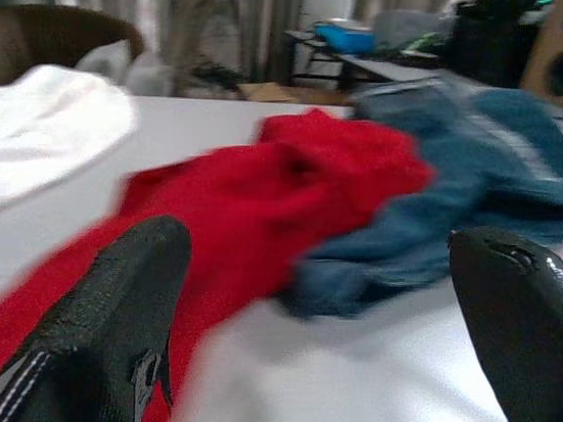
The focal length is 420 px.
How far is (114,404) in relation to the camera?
0.218ft

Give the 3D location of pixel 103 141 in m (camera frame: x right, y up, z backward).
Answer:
(-0.209, 0.081, -0.492)

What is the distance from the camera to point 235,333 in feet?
0.801

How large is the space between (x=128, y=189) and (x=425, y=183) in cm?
24.8

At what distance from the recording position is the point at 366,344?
0.246m

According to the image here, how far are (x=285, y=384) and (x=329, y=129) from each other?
28.5 cm

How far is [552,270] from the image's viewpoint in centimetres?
6.9

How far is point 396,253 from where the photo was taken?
29.4 cm

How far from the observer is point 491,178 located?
13.44 inches

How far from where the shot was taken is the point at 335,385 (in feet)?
0.717

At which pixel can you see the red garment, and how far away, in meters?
(261, 198), 0.249 meters

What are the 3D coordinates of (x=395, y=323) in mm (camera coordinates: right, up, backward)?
(73, -72, -265)

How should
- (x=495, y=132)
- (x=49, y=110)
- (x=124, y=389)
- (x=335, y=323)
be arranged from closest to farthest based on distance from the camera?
1. (x=124, y=389)
2. (x=335, y=323)
3. (x=495, y=132)
4. (x=49, y=110)

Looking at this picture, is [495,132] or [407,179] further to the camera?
[495,132]

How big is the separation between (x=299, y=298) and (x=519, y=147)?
11.78 inches

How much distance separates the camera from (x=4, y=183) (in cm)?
36.7

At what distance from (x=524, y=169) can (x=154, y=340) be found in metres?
0.411

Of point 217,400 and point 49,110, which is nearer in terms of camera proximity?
point 217,400
